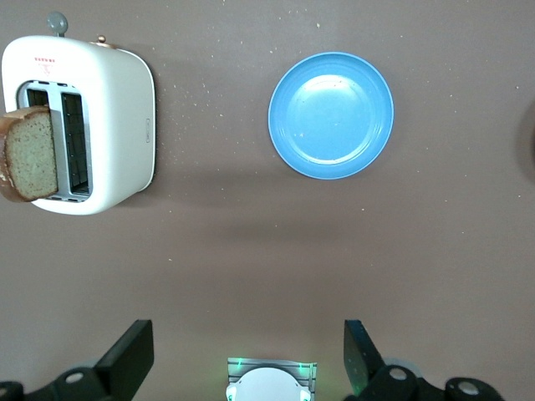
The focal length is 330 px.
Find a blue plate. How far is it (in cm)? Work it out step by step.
Location: (331, 106)
Edges: (331, 53), (331, 179)
Apparent size = 179 − 53 = 126 px
Real size ≈ 19.7 cm
Depth = focal length × real size ÷ apparent size = 330 × 19.7 ÷ 126 = 51.6 cm
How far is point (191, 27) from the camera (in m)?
0.504
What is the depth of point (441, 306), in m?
0.644
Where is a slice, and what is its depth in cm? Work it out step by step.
Location: (28, 179)
Edges: (28, 108), (28, 200)
Apparent size = 200 − 108 = 92 px
Real size ≈ 10.7 cm
Depth = focal length × real size ÷ apparent size = 330 × 10.7 ÷ 92 = 38.4 cm
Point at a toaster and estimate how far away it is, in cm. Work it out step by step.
Location: (95, 87)
Edges: (77, 40), (82, 214)
Apparent size = √((82 − 77)² + (214 − 40)²) = 174 px
Real size ≈ 21.6 cm
Depth = focal length × real size ÷ apparent size = 330 × 21.6 ÷ 174 = 41.0 cm
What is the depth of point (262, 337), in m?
0.685
